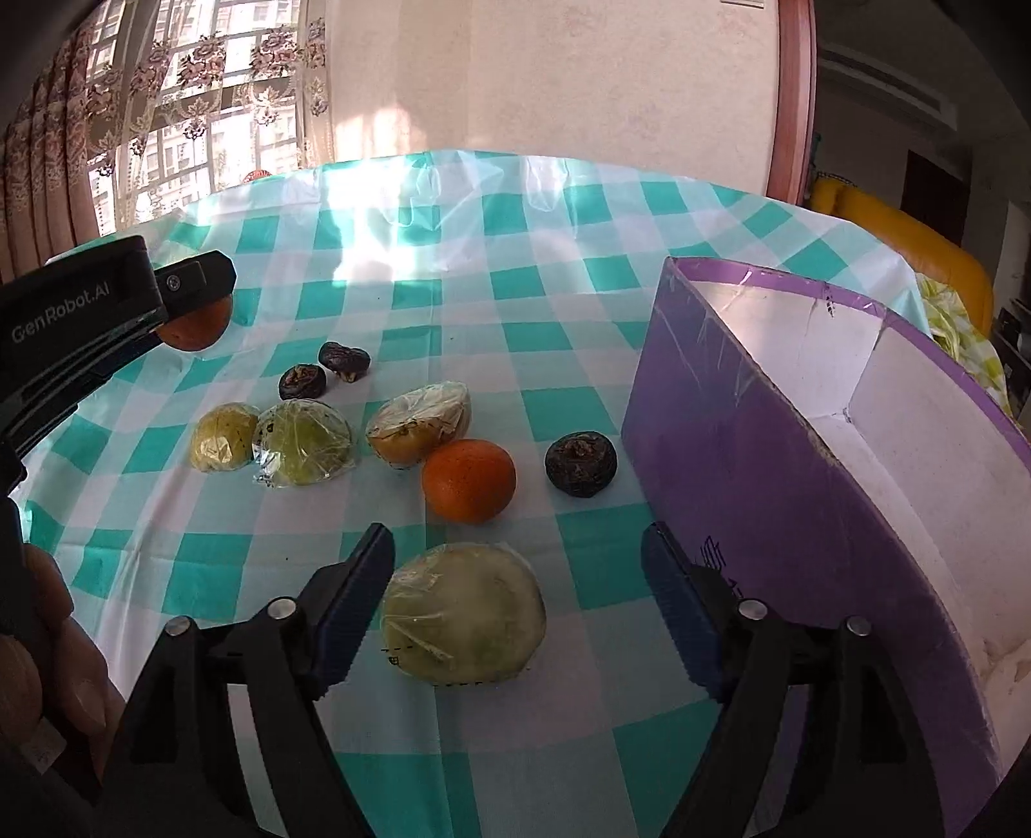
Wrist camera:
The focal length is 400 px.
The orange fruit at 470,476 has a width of five centimetres.
